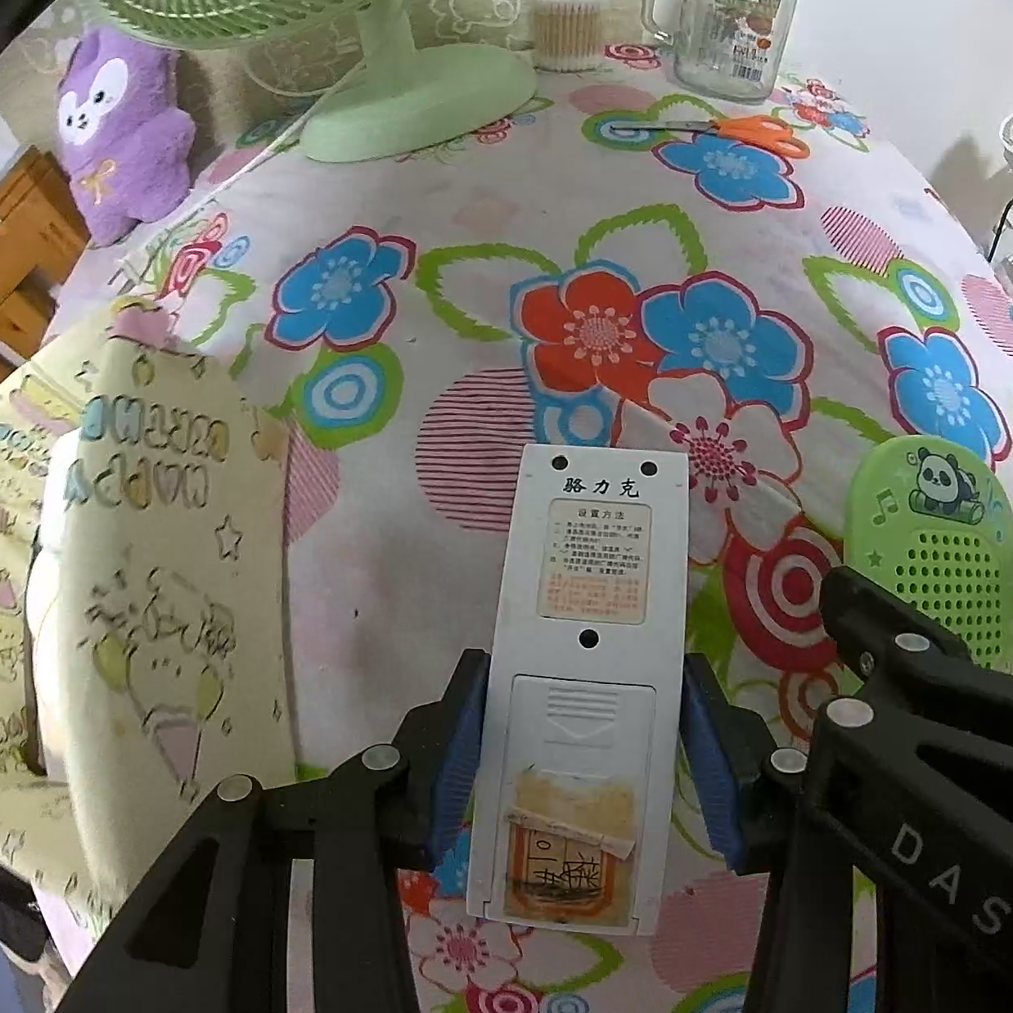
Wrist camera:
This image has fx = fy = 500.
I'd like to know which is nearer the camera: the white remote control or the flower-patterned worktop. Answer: Comparing the white remote control with the flower-patterned worktop, the nearer to the camera is the white remote control.
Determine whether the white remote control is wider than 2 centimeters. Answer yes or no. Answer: yes
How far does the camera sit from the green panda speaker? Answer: The camera sees the green panda speaker at a depth of 12 centimeters.
